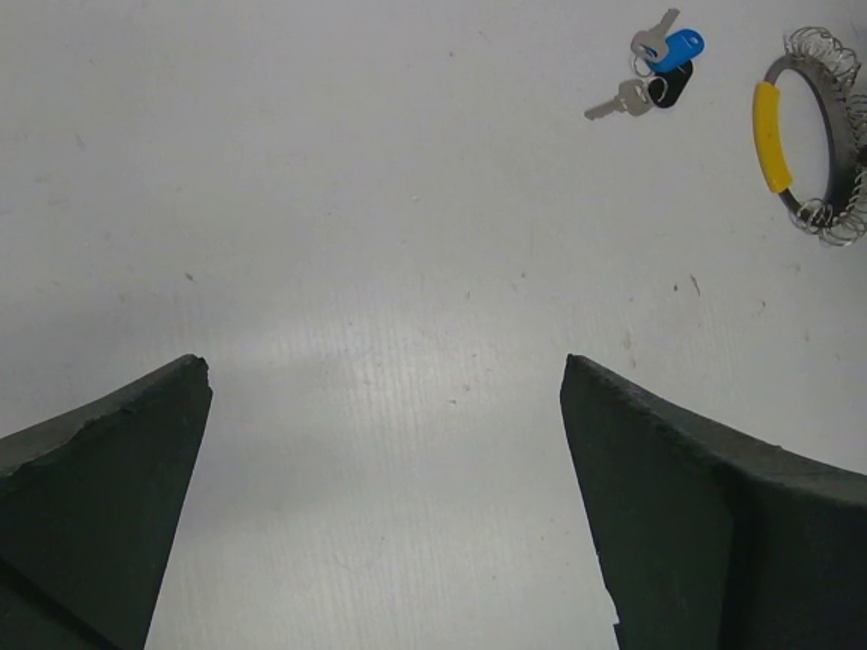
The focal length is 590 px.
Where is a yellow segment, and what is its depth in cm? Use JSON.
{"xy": [771, 157], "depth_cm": 41.8}
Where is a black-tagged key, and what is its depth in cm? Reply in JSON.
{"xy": [664, 86], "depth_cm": 40.0}
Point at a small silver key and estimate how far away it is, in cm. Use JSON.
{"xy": [631, 100], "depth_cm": 39.6}
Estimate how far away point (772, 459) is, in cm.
8.3
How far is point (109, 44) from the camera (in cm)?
31.6
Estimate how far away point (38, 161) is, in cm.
30.0
